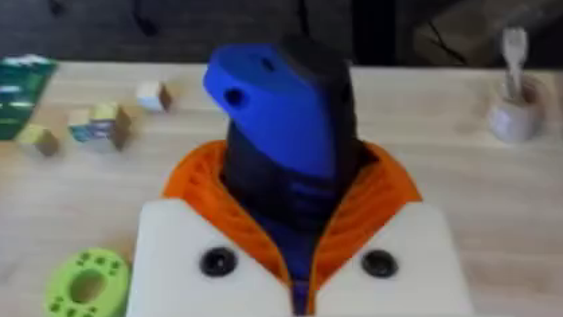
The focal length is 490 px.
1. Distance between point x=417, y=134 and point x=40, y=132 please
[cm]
47.7
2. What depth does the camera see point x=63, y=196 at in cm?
61.1
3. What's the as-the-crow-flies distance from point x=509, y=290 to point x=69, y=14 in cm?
235.9
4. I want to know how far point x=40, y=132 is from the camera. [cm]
63.6
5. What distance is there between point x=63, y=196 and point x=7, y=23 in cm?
212.9
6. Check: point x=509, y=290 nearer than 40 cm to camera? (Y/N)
N
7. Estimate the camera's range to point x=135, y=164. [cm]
63.0
